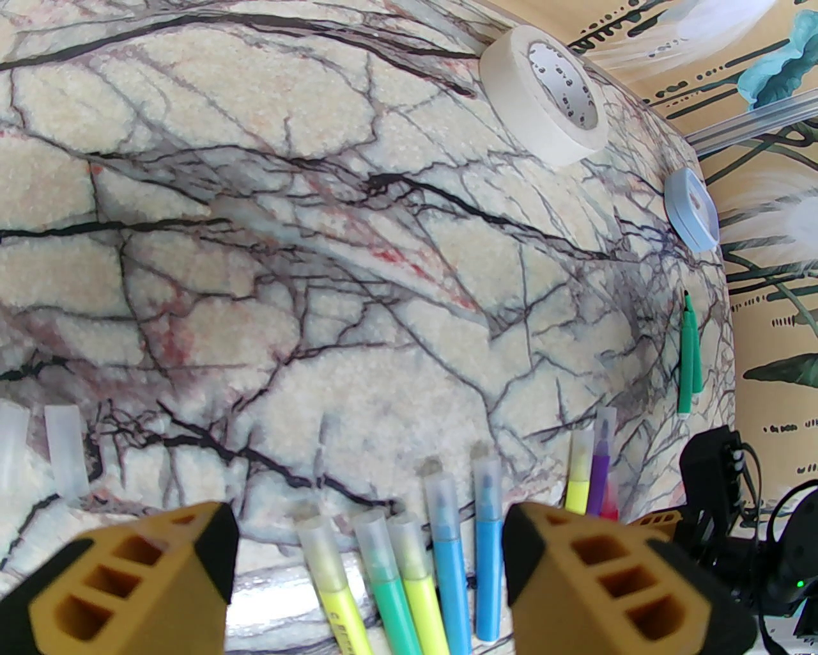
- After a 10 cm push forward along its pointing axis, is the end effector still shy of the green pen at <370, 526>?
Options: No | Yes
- No
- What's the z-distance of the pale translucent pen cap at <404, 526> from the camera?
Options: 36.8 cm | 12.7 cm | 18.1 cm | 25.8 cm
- 18.1 cm
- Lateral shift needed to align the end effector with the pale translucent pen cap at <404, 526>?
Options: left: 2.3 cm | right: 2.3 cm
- right: 2.3 cm
